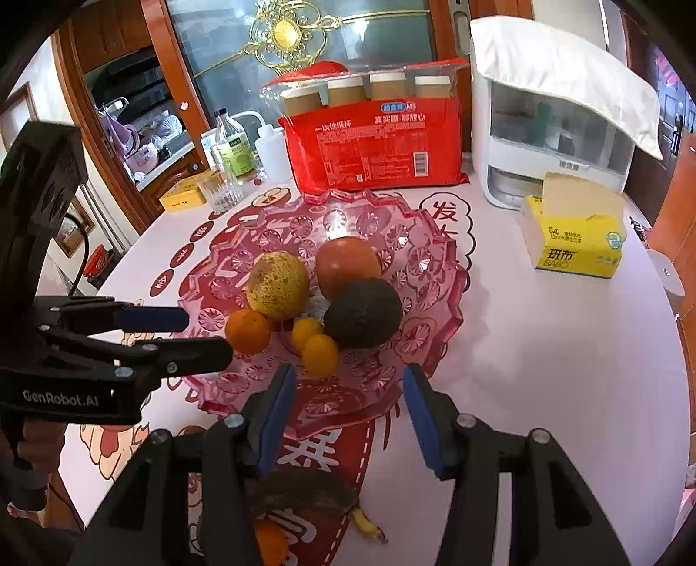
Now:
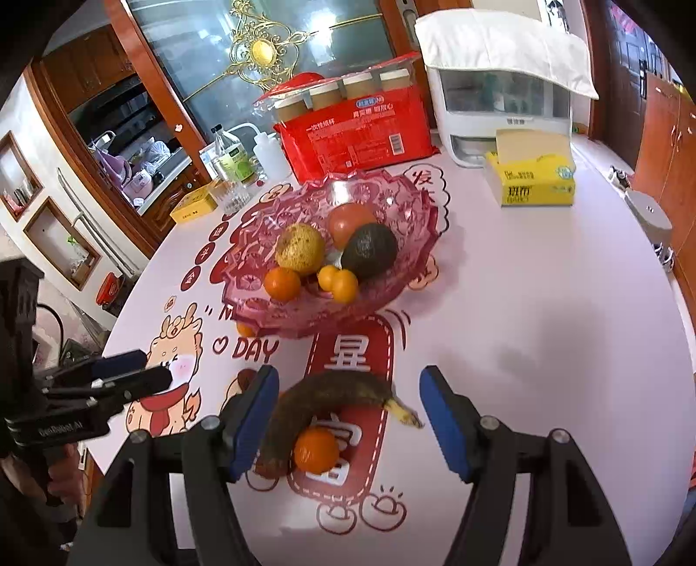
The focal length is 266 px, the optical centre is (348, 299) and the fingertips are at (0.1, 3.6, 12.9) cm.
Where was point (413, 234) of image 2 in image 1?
[426, 298]
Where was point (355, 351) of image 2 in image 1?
[323, 438]
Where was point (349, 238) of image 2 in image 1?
[338, 290]
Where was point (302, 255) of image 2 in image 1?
[276, 299]
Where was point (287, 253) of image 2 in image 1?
[258, 293]
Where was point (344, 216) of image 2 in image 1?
[338, 255]
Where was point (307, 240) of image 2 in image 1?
[286, 280]
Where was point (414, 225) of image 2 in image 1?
[429, 284]
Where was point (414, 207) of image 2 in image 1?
[431, 253]
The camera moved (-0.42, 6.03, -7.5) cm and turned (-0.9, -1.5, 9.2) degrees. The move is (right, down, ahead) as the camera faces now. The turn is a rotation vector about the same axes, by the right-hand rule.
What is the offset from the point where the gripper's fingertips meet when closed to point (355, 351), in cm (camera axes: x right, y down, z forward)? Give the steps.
Match in image 1: (323, 438)
Lens distortion: too large to triangulate
Depth ≈ 28.2 cm
Right of the camera = (x - centre x) × depth / focal length = (355 - 348) × 28.2 / 266 = 0.7 cm
Down from the camera = (y - centre y) × depth / focal length = (351 - 299) × 28.2 / 266 = 5.5 cm
From the fingertips = (right, down, depth) - fingertips = (0.7, 5.5, 28.2) - (0.1, 3.6, 12.9) = (0.6, 1.9, 15.3) cm
Would the fingertips close on that exact spot? no
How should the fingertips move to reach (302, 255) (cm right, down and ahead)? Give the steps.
Match in image 1: (276, 299)
Lens distortion: small
With the camera's turn undone = (276, 299) rotated by (0.9, 1.5, -9.2) degrees = (284, 306)
Shift in y = 306 - 255 = 51 px
Pixels from centre = 306 - 299 = 7 px
Depth = (focal length × move down - pixels from centre × move ahead) / shift = (266 × 6.03 - 7 × (-7.5)) / 51 = (1603.98 - (-52.5)) / 51 = 1656.48 / 51 = 32.5 cm
Right of the camera ≈ -5.8 cm
Down from the camera ≈ -5.5 cm
From the fingertips = (right, down, depth) - fingertips = (-5.8, -5.5, 32.5) - (0.1, 3.6, 12.9) = (-5.9, -9.1, 19.6) cm
Would the fingertips close on that exact spot? no
